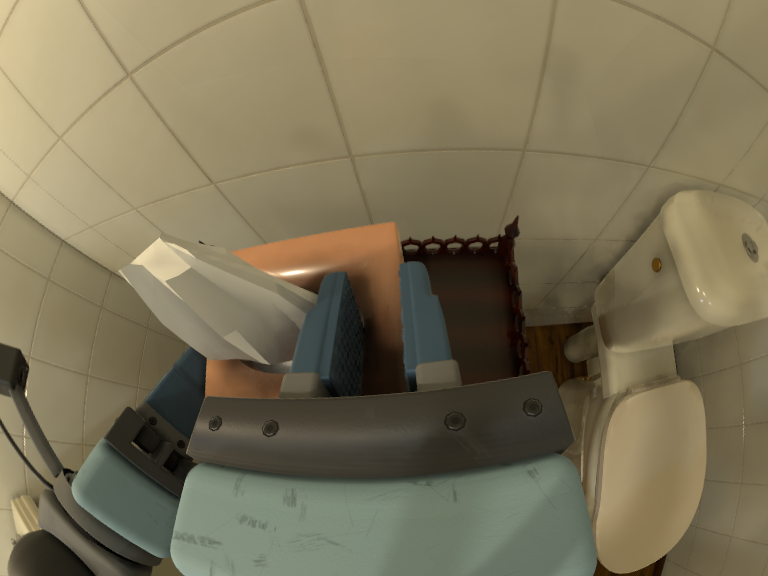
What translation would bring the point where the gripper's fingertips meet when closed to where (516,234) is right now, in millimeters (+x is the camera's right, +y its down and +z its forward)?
(123, -55, 118)

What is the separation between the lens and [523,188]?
34.5cm

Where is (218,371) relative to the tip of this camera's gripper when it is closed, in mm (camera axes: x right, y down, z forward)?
(-89, 40, 8)

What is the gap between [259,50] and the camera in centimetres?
18.2

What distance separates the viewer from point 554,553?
1.19 inches

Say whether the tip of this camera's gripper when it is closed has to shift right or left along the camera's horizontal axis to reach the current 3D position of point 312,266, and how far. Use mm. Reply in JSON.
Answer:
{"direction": "left", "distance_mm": 37}

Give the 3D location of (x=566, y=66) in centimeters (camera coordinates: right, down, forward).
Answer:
(16.7, -20.2, 17.8)

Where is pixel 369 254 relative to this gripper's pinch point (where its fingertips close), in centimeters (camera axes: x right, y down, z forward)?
(-0.6, -2.3, 2.2)

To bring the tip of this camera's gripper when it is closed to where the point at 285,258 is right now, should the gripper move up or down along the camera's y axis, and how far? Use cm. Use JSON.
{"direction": "up", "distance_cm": 2.2}

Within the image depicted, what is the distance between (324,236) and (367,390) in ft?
0.285

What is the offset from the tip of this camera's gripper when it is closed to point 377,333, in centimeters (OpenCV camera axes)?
(-0.1, 1.6, 0.4)

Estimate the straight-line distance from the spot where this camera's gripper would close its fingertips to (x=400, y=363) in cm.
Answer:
3.0

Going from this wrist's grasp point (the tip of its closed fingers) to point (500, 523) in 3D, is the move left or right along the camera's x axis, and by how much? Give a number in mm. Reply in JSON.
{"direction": "right", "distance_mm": 23}

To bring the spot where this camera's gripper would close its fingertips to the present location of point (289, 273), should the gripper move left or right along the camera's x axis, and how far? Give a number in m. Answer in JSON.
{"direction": "left", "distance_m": 0.050}

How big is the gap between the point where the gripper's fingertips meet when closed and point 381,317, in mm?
11

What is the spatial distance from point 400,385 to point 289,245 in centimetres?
10.0

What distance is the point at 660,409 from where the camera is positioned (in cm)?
41.0

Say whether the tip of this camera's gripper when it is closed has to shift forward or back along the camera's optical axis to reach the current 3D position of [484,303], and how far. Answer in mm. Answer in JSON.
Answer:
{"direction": "forward", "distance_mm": 141}

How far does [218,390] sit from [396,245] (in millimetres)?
124

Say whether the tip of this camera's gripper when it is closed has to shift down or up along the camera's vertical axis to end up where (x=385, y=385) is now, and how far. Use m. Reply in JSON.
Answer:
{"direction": "down", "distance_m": 0.038}
